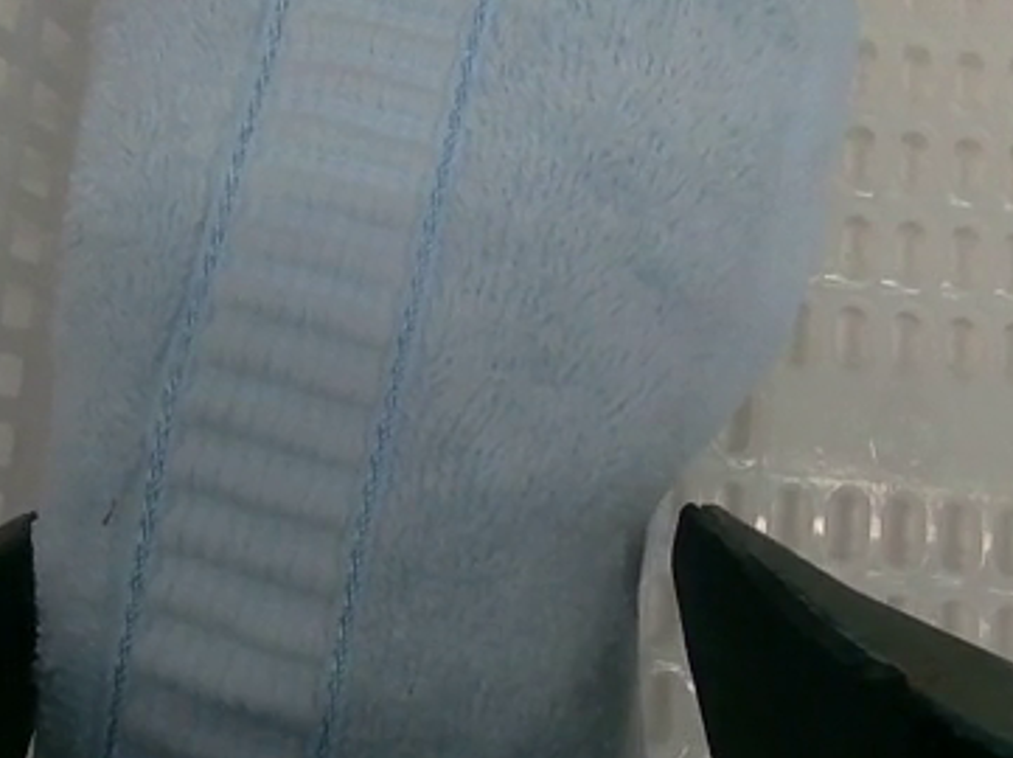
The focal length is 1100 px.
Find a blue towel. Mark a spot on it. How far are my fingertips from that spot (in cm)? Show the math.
Where the fingertips would meet: at (372, 524), depth ≈ 14.8 cm
Blue towel: at (461, 130), depth ≈ 11.1 cm
Ahead = object depth - fingertip depth = 11.1 - 14.8 = -3.7 cm
Right of the fingertips ≈ 1.1 cm
Down from the fingertips ≈ -4.6 cm
Distance = sqrt(ahead^2 + right^2 + down^2) = sqrt((-3.7)^2 + 1.1^2 + (-4.6)^2) = 6.0 cm
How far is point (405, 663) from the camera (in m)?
0.109
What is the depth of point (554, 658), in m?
0.115
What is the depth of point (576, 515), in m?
0.116
